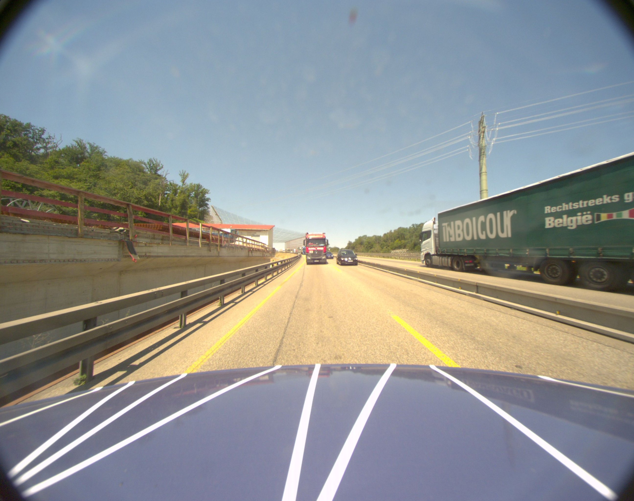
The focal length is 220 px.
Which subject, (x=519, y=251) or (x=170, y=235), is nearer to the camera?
(x=519, y=251)

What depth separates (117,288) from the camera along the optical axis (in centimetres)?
1040

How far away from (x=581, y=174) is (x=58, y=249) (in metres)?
17.1

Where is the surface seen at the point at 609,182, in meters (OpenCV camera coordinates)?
(8.81, -2.14, 6.73)

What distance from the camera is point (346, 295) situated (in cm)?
831

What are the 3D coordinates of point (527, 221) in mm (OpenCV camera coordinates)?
(8803, -1349, 9373)

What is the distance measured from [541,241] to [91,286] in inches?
714

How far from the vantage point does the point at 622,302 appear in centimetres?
618

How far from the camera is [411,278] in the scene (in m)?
11.4

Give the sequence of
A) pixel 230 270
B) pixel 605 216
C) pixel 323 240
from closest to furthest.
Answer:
pixel 605 216
pixel 230 270
pixel 323 240

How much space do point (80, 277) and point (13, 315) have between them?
1.96 m

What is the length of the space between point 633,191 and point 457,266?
834 centimetres

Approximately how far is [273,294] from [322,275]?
6.65 metres

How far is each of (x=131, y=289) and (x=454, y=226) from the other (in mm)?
18730

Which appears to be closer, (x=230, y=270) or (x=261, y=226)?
(x=230, y=270)

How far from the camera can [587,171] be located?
7.26m

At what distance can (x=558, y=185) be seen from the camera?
8132 millimetres

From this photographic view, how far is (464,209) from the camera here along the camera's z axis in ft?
43.8

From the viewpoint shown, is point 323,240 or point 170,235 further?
point 323,240

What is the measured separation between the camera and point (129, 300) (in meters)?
11.0

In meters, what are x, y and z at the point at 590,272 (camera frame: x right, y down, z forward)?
(9.13, 0.64, 7.47)

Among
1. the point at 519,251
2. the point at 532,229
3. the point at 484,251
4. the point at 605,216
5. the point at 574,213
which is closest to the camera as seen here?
the point at 605,216

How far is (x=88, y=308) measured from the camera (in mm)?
8876
